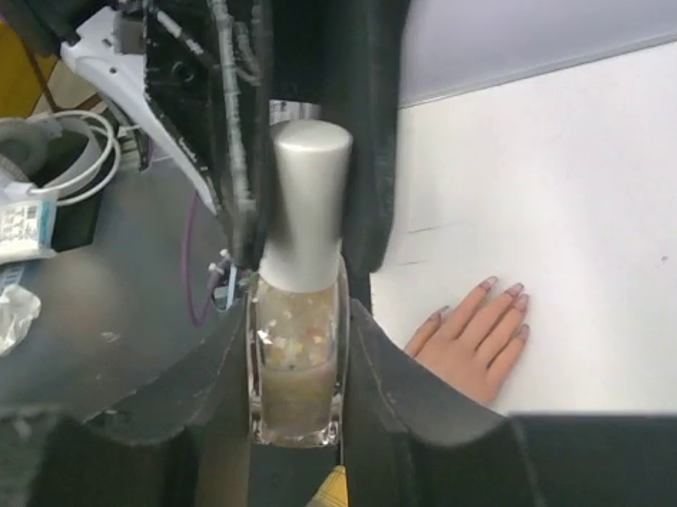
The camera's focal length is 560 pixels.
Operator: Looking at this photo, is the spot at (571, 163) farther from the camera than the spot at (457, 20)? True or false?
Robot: false
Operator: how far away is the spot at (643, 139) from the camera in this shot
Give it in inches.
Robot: 23.8 inches
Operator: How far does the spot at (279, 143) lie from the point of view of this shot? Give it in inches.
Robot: 4.0 inches
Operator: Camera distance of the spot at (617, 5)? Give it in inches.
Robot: 28.6 inches
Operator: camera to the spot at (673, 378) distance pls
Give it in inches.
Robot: 18.0 inches
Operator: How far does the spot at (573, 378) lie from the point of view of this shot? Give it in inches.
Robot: 18.8 inches
